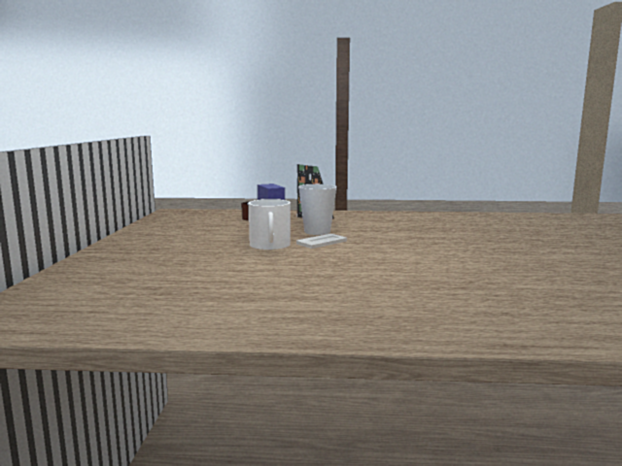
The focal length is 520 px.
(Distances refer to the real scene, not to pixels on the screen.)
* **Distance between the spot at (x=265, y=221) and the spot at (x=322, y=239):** 0.15 m
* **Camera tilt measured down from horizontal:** 13 degrees
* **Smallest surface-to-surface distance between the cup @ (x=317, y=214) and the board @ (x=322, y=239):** 0.03 m
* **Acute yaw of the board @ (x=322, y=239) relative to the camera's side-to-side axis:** 40 degrees
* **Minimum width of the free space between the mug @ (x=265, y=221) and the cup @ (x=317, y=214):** 0.07 m
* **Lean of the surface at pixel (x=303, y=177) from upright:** 0 degrees
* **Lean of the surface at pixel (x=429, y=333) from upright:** 90 degrees
